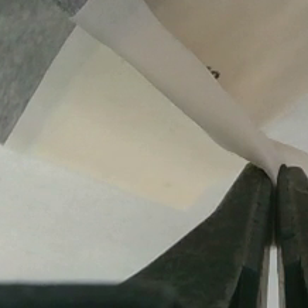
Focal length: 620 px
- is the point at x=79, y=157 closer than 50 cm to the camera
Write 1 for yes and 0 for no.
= 1
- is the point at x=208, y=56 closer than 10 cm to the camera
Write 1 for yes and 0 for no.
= 0
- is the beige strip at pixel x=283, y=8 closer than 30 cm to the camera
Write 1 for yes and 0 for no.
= 1
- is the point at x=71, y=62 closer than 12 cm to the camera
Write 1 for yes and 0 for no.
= 0
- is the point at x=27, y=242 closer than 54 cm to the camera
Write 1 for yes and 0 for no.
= 1
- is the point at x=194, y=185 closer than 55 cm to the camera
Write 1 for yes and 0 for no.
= 1
